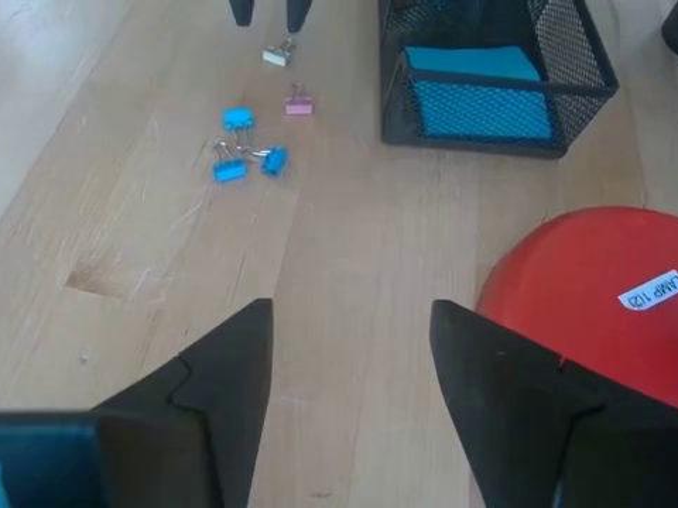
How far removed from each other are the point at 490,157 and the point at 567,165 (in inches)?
1.75

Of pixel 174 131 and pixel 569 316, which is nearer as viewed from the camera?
pixel 569 316

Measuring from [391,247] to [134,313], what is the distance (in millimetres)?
126

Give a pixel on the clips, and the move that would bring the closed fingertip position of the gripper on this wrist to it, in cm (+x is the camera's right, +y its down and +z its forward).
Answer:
(232,171), offset (-5.7, -6.2, 13.0)

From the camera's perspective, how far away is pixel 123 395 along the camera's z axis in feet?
0.21

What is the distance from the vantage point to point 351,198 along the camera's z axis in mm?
245

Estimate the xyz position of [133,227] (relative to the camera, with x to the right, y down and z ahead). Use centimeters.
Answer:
(-10.1, -1.3, 22.0)

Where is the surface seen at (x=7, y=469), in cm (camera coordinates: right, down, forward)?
(-2.7, 1.7, 3.5)

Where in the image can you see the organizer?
(495,71)

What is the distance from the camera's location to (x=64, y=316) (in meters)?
0.20

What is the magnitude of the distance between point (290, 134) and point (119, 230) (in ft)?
0.35

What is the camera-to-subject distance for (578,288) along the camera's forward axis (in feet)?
0.68

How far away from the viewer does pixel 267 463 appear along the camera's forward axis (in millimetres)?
179

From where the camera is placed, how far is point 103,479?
39 millimetres

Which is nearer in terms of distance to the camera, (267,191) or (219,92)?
(267,191)

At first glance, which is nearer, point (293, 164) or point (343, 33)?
point (293, 164)

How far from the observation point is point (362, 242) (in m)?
0.23

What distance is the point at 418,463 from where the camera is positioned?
18.7 centimetres

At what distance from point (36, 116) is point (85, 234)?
89 millimetres
